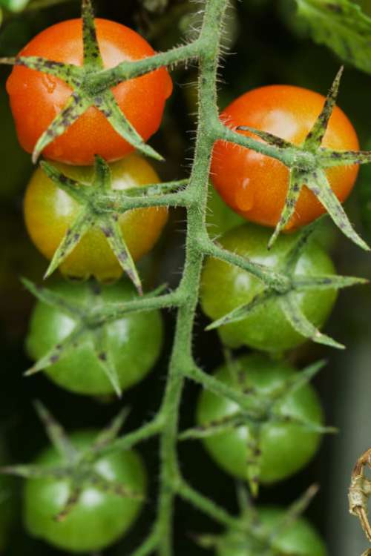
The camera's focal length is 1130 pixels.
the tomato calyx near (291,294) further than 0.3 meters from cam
no
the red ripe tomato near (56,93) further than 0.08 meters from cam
yes
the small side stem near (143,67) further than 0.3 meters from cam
no
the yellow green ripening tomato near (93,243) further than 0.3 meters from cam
no
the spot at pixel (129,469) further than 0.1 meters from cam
yes
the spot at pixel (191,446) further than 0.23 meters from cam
yes
